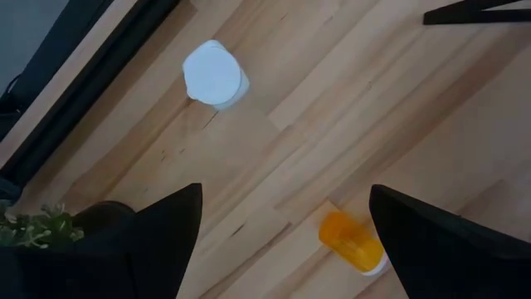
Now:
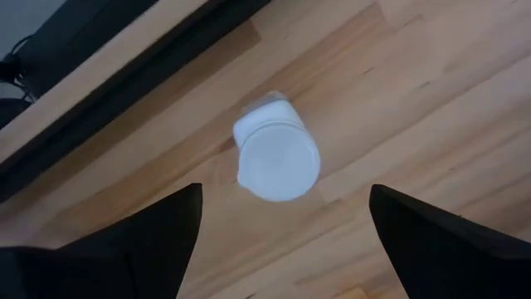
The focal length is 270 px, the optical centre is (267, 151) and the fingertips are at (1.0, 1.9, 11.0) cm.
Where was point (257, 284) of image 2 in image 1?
[244, 214]
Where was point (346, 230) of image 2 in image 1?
[303, 151]
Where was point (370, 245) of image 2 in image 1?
[325, 161]
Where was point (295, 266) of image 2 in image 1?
[271, 191]
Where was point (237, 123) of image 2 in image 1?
[185, 64]
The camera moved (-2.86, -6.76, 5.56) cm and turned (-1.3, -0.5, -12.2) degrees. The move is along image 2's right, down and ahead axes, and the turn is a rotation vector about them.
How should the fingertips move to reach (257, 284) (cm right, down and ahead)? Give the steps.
In image 1: (244, 214)
Lens distortion: small
Corrected for the turn = (244, 214) rotated by (1.3, 0.5, 12.2) degrees = (234, 202)
Parallax in y = 202 - 284 = -82 px
Pixels from centre = 202 - 151 = 51 px
Depth = (focal length * move down - pixels from centre * move ahead) / parallax = (270 * (-6.76) - 51 * 5.56) / (-82) = (-1825.2 - 283.56) / (-82) = -2108.76 / (-82) = 25.7 cm
Right of the camera = (x - centre x) * depth / focal length = (257 - 267) * 25.7 / 270 = -1.0 cm
Down from the camera = (y - centre y) * depth / focal length = (284 - 151) * 25.7 / 270 = 12.7 cm
Offset = (right, down, depth) - fingertips = (-1.0, 12.7, 25.7) - (1.0, 1.9, 11.0) = (-2.0, 10.8, 14.7) cm
Between the fingers? no
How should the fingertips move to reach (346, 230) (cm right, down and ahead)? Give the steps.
In image 1: (303, 151)
Lens distortion: small
Corrected for the turn = (303, 151) rotated by (1.3, 0.5, 12.2) degrees = (305, 153)
Parallax in y = 153 - 230 = -77 px
Pixels from centre = 153 - 151 = 2 px
Depth = (focal length * move down - pixels from centre * move ahead) / parallax = (270 * (-6.76) - 2 * 5.56) / (-77) = (-1825.2 - 11.12) / (-77) = -1836.32 / (-77) = 23.8 cm
Right of the camera = (x - centre x) * depth / focal length = (346 - 267) * 23.8 / 270 = 7.0 cm
Down from the camera = (y - centre y) * depth / focal length = (230 - 151) * 23.8 / 270 = 7.0 cm
Offset = (right, down, depth) - fingertips = (7.0, 7.0, 23.8) - (1.0, 1.9, 11.0) = (6.0, 5.1, 12.8) cm
Between the fingers? no
